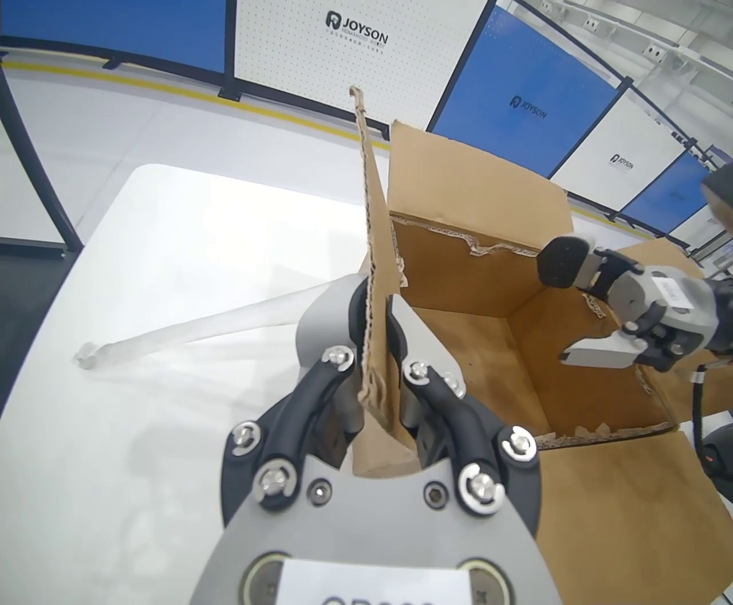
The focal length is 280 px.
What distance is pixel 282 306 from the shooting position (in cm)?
36.8

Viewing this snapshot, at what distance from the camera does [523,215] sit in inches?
14.26

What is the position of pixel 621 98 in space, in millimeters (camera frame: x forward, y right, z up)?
(2070, 2074, 1718)

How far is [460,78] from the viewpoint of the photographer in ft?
6.30

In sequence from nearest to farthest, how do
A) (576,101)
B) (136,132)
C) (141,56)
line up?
1. (136,132)
2. (141,56)
3. (576,101)

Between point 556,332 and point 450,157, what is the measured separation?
28.2 cm

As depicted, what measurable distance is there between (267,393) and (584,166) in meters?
3.54

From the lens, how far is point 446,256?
35.2 centimetres

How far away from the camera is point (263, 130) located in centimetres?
173.3

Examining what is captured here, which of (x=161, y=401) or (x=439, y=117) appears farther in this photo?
(x=439, y=117)

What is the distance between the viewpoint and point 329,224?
1.621 feet

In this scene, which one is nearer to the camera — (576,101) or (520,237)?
(520,237)

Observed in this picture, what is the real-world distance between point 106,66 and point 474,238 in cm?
258.0

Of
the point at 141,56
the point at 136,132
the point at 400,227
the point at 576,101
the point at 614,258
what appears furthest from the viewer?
the point at 576,101

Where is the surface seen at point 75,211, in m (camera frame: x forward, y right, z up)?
(0.984, -1.160, 0.355)

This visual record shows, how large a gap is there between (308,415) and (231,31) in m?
2.41

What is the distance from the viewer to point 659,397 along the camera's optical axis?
260 mm

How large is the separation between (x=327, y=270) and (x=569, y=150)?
311.5 centimetres

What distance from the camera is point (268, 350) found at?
1.077ft

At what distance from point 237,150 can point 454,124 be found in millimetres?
1693

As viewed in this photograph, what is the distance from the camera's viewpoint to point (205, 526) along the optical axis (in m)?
0.22

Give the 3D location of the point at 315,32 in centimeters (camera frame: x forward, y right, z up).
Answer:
(162.2, -37.0, 169.4)

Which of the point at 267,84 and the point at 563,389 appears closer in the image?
the point at 563,389
